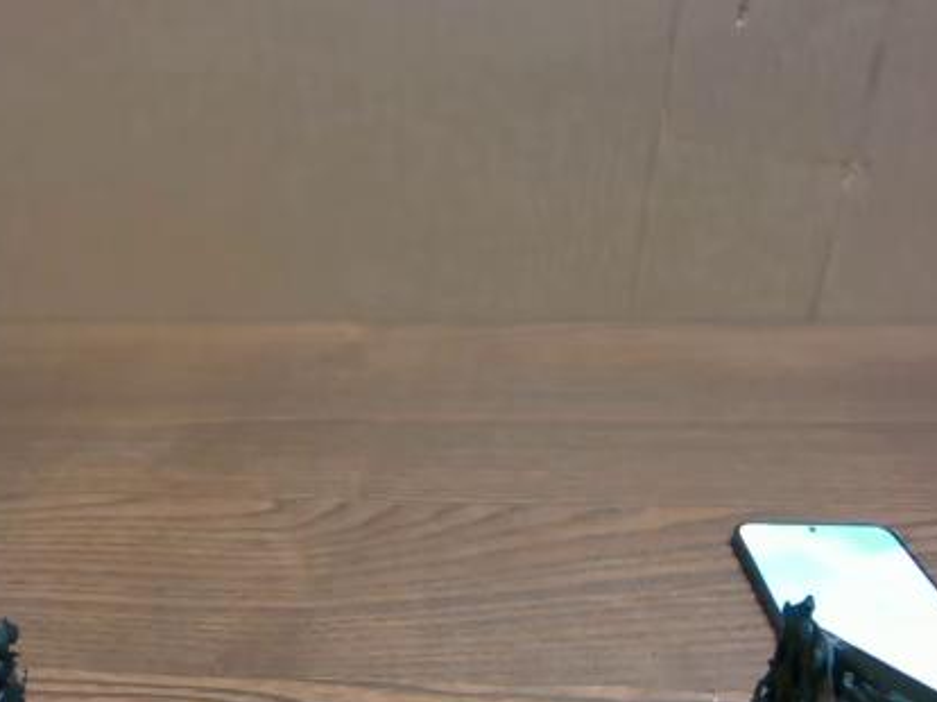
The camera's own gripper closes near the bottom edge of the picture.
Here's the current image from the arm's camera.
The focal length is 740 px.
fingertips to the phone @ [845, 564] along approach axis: 20.2 centimeters
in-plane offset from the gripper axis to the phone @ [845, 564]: 22.0 centimeters to the right / 14.2 centimeters down
